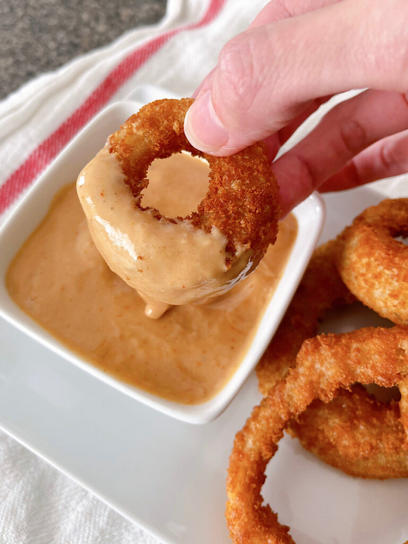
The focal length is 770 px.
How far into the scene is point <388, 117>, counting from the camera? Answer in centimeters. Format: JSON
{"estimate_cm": 29.0}

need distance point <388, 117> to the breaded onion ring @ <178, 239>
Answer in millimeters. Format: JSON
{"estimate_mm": 106}

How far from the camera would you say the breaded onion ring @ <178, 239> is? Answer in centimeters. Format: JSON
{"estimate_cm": 23.4}

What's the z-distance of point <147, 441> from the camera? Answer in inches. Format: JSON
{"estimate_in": 11.0}

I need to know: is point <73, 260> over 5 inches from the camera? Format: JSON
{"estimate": true}

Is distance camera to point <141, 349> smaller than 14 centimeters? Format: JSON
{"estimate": false}

